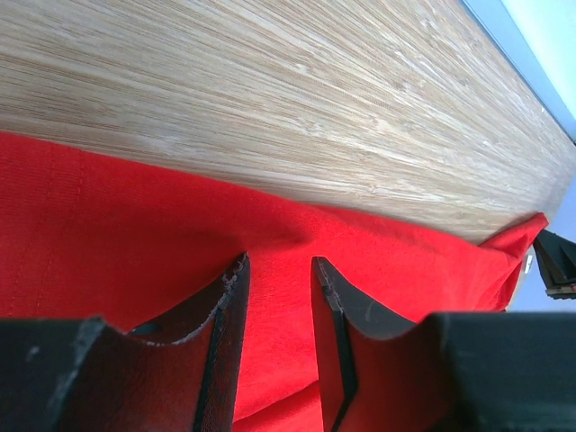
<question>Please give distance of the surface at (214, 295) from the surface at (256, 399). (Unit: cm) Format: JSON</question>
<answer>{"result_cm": 11.4}</answer>
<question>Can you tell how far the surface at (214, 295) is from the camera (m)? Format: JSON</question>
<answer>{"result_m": 0.098}</answer>
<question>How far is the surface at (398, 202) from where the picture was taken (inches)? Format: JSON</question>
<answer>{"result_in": 8.7}</answer>
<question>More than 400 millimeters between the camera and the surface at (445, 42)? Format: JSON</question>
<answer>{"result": false}</answer>
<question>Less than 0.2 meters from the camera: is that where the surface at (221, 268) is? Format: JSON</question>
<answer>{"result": true}</answer>
